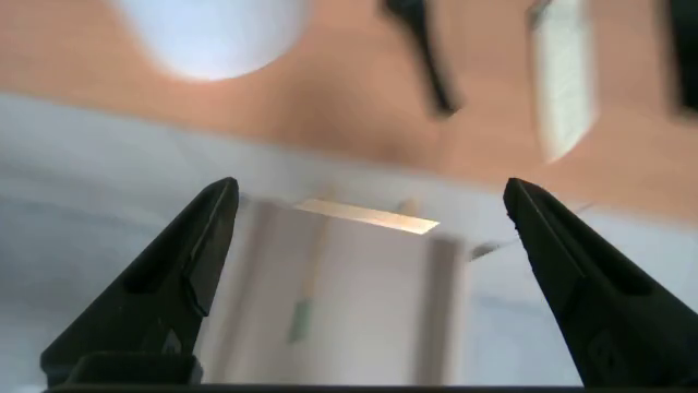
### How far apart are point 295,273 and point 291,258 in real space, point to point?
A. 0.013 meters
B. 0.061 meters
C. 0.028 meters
C

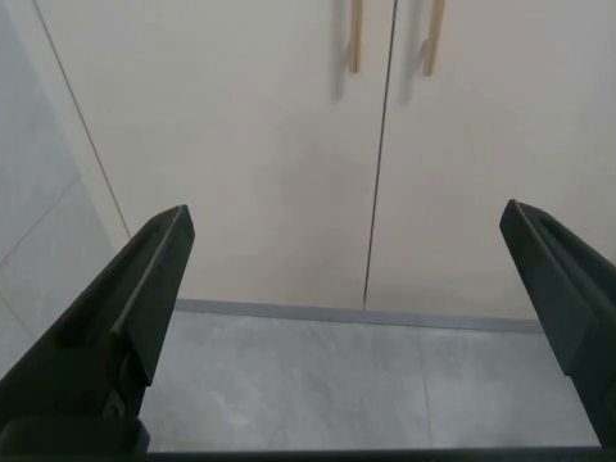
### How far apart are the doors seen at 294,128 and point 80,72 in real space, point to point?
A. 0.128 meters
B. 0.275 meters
B

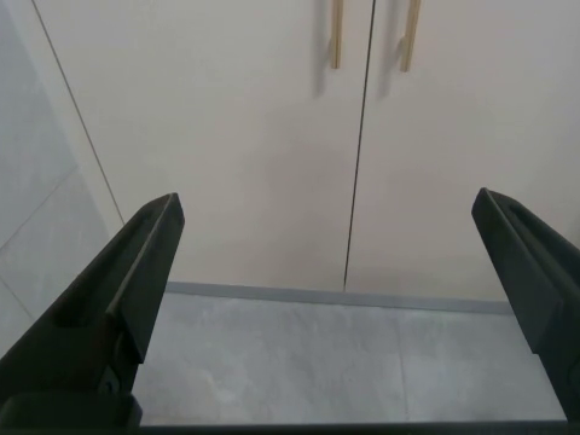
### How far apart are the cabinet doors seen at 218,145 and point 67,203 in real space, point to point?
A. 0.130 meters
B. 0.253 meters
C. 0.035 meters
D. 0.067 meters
B

